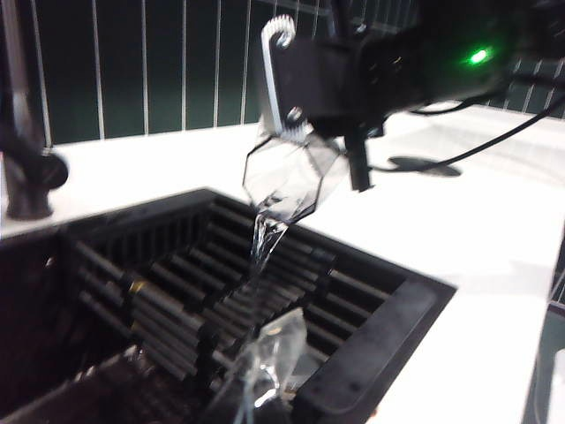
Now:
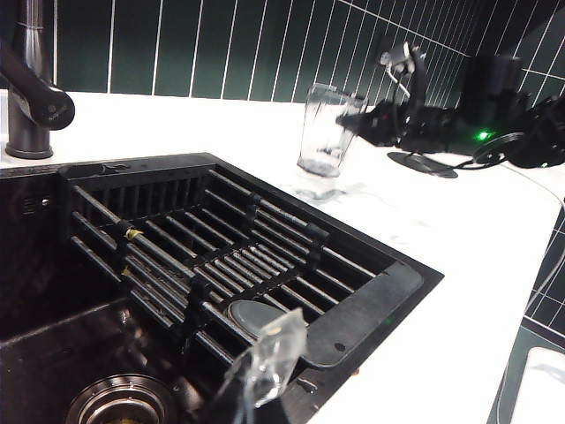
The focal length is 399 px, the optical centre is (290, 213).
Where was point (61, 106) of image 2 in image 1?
[53, 169]
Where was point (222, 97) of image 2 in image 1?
[216, 125]
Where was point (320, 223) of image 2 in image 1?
[324, 246]
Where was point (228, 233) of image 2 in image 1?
[235, 266]
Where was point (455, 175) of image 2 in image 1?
[457, 171]
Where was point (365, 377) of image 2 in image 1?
[384, 417]
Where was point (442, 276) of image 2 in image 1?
[455, 289]
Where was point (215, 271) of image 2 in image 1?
[225, 310]
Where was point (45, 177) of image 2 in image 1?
[47, 238]
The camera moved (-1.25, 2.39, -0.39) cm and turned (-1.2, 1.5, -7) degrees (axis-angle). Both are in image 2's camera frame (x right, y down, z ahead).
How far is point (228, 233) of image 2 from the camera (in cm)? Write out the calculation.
Match in image 1: (235, 266)
Lens distortion: small
Corrected for the turn = (235, 266) rotated by (1.2, -1.5, 7) degrees = (219, 250)
Shift in y = 250 - 233 = 17 px
Pixels from centre = 250 - 213 = 37 px
Depth = (focal length * move down - pixels from centre * move ahead) / shift = (399 * 2.39 - 37 * (-0.39)) / 17 = (953.61 - (-14.43)) / 17 = 968.04 / 17 = 56.9 cm
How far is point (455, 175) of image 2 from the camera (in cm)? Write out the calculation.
Match in image 1: (457, 171)
Lens distortion: small
Corrected for the turn = (457, 171) rotated by (1.2, -1.5, 7) degrees = (450, 183)
Shift in y = 183 - 175 = 8 px, too small to triangulate
Depth: about 92.6 cm
